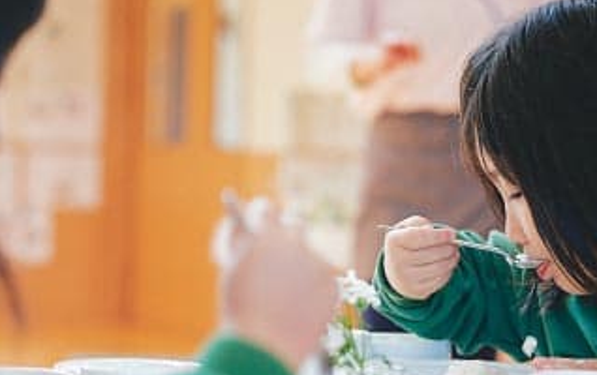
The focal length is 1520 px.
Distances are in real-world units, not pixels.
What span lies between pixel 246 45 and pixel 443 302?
533 cm

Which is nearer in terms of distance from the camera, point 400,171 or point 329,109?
point 400,171

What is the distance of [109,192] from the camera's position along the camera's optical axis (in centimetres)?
800

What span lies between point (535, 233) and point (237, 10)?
226 inches

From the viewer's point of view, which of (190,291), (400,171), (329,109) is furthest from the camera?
(190,291)

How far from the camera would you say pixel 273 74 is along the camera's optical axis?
6.59m

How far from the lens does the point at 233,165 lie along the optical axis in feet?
23.3

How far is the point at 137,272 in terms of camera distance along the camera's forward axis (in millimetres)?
7908

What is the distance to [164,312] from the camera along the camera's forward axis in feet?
25.0

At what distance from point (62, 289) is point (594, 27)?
6755 mm

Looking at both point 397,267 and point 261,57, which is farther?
point 261,57

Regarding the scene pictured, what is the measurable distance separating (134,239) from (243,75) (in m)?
1.39

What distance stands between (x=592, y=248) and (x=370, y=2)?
2.10 meters

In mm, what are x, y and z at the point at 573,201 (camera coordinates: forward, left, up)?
(1368, -249, -13)

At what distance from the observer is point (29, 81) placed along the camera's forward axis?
7.81 metres

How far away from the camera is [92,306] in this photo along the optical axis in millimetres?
8040

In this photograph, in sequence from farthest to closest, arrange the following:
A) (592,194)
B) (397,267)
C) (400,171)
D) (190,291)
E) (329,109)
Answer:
(190,291) > (329,109) > (400,171) > (397,267) > (592,194)

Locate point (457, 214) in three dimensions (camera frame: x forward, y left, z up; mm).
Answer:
(3242, -339, -58)

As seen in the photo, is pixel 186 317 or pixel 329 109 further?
pixel 186 317

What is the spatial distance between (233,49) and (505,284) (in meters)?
5.48

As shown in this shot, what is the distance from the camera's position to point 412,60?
3.26 metres

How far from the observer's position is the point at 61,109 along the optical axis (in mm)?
7904

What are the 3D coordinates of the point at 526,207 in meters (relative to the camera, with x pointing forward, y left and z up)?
(1.39, -0.21, -0.02)
